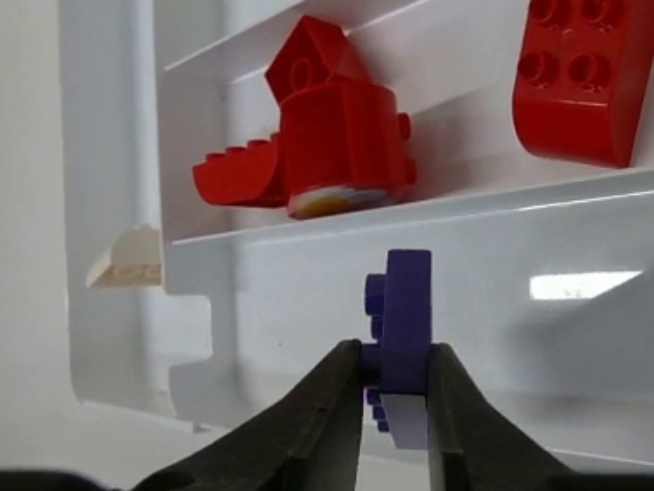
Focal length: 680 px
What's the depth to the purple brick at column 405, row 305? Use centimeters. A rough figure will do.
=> About 14 centimetres from the camera.
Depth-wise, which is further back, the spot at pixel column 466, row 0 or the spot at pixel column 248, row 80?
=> I think the spot at pixel column 248, row 80.
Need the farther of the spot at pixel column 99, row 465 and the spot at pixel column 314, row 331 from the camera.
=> The farther one is the spot at pixel column 99, row 465.
